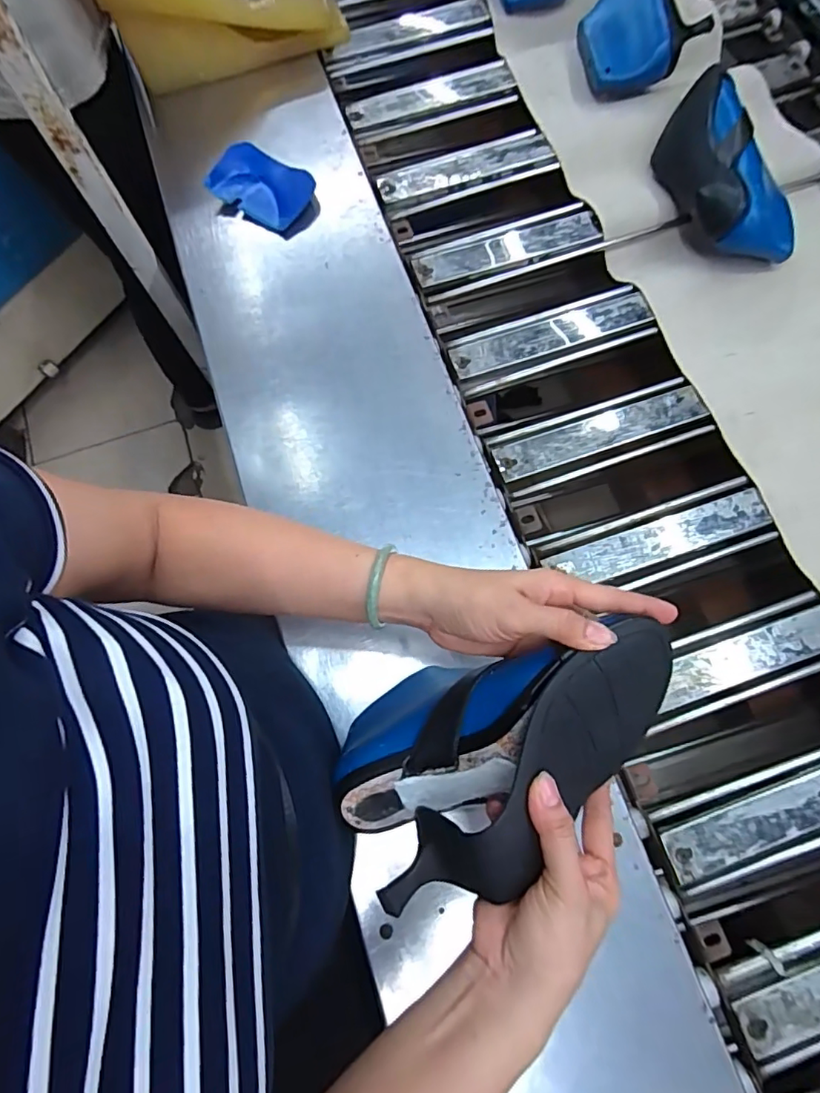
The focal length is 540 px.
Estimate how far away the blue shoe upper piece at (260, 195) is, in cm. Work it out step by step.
Opposite edges: (214, 165), (309, 211)
Real span across the view ≈ 12.4 cm
Apparent span = √((309 - 214)² + (211 - 165)²) = 106 px
Depth = focal length × real span / apparent span = 540 × 12.4 / 106 = 63.2 cm
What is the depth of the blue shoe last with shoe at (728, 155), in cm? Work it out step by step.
Opposite edges: (700, 76), (783, 262)
Real span across the view ≈ 24.4 cm
Apparent span = √((783 - 700)² + (262 - 76)²) = 204 px
Depth = focal length × real span / apparent span = 540 × 24.4 / 204 = 64.6 cm
